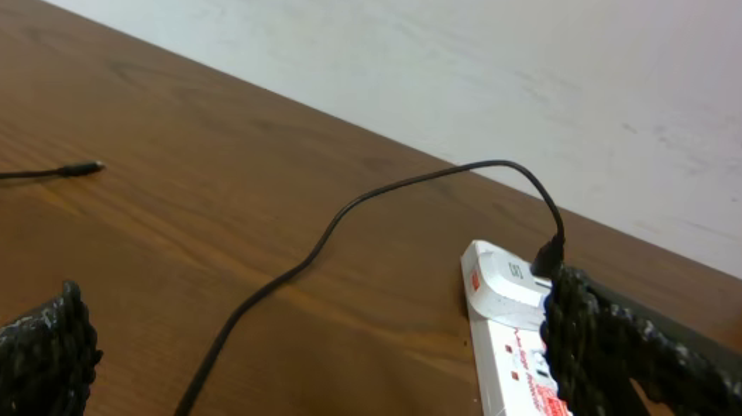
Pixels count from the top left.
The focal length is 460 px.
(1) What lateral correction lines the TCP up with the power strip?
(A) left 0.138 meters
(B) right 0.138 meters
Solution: (B)
